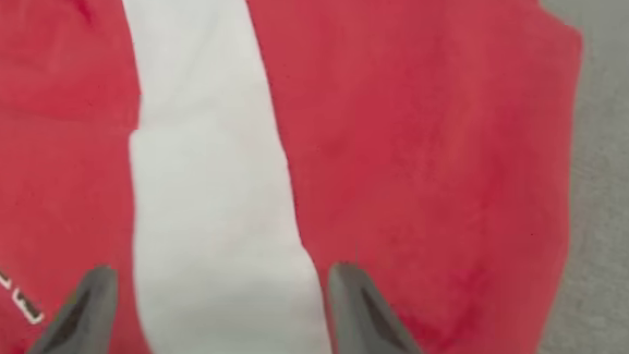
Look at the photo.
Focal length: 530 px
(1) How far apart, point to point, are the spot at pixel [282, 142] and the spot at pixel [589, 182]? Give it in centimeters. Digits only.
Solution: 11
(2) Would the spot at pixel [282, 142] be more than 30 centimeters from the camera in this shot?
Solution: no
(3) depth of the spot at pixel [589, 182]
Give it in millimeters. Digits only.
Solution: 201
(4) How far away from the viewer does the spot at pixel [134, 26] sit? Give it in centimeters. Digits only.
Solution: 19
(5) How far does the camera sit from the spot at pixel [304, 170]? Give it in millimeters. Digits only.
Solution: 178
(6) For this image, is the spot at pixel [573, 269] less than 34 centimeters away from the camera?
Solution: yes
